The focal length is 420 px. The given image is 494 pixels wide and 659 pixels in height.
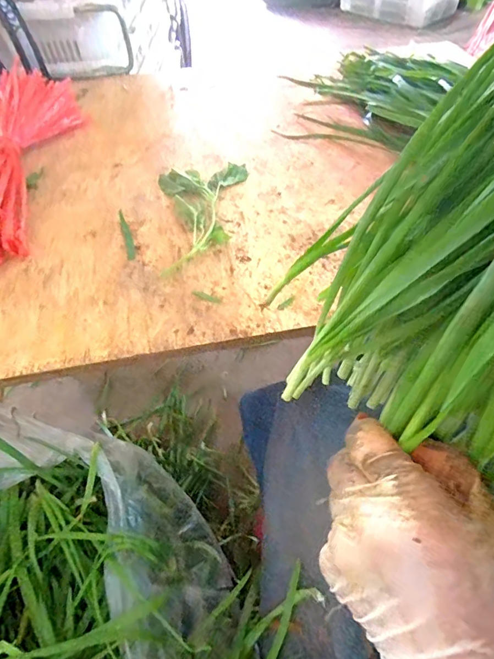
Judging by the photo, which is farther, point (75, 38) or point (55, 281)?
point (75, 38)

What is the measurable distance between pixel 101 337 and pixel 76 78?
579mm

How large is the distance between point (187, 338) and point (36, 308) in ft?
0.474

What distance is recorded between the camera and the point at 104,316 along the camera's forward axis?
14.60 inches

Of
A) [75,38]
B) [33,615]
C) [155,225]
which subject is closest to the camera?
[33,615]

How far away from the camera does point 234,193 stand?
0.486 m

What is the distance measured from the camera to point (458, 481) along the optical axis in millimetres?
176

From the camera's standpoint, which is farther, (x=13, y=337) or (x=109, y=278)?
(x=109, y=278)

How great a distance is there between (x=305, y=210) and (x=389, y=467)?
34.5 centimetres

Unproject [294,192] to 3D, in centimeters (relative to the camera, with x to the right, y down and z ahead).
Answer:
(5.5, -15.9, 48.7)

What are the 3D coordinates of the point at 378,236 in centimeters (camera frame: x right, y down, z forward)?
(7.2, -5.1, 23.0)

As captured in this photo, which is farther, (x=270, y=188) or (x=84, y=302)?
(x=270, y=188)

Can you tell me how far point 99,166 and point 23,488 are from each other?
382 millimetres

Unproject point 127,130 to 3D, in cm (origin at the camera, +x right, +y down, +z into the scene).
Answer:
(-16.7, -28.0, 59.0)

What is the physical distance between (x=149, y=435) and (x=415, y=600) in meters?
0.735

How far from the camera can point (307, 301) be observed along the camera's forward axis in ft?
1.232

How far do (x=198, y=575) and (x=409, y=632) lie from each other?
28.9 cm

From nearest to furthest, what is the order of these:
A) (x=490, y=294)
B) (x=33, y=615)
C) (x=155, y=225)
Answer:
(x=490, y=294)
(x=33, y=615)
(x=155, y=225)

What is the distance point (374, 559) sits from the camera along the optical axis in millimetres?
158

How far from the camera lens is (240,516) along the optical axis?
2.375 feet

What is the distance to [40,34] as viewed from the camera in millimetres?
693

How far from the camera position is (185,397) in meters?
0.878

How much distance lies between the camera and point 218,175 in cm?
50.4
